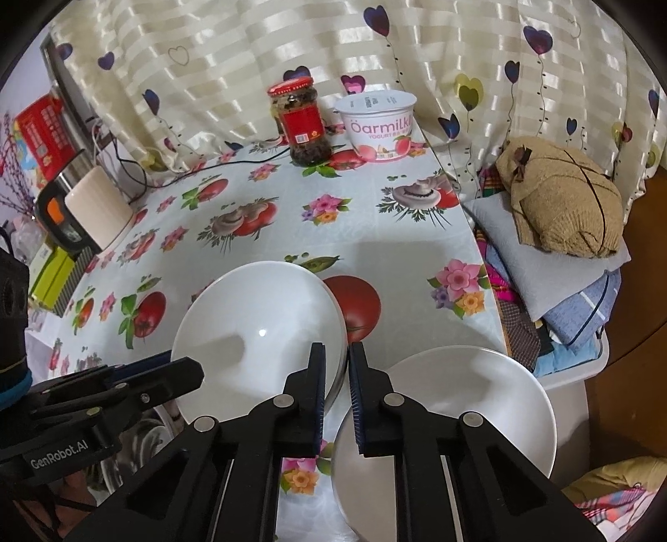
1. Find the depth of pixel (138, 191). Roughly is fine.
53 centimetres.
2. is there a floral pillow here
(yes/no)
No.
